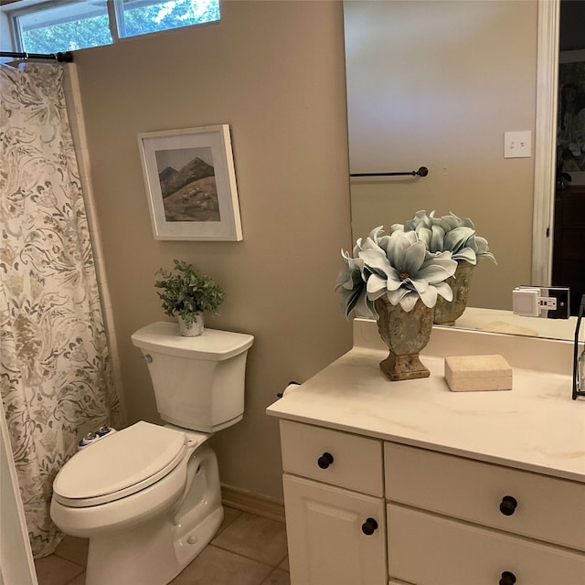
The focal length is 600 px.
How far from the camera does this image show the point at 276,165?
199 centimetres

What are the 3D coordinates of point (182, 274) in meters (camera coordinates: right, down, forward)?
(-0.43, -0.07, 2.31)

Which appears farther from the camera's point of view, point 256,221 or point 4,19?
point 4,19

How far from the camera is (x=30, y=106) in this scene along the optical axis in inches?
87.6

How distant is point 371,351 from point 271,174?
0.68 metres

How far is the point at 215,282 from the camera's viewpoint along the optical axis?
224cm

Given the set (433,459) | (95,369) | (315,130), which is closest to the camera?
(433,459)

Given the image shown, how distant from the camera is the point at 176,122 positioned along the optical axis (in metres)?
2.16

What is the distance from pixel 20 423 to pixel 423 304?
1.54 meters

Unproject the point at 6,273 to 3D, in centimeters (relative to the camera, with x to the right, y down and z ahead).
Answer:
(-102, -7, 213)

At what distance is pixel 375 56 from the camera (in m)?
1.73

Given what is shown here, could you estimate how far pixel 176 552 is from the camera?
2.13 m

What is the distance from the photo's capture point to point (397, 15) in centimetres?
168

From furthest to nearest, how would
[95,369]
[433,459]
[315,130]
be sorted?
[95,369] → [315,130] → [433,459]

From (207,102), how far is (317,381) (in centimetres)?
107

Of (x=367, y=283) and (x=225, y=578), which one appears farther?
(x=225, y=578)

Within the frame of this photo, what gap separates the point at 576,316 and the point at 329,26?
1.09 metres

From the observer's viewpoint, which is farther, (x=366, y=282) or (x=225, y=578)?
(x=225, y=578)

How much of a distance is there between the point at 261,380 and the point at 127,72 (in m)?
1.25

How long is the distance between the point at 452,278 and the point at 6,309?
152cm

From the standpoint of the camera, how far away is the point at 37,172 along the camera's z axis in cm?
226

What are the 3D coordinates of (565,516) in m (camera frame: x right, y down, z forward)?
(0.53, 0.43, 1.16)

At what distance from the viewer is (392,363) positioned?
63.1 inches
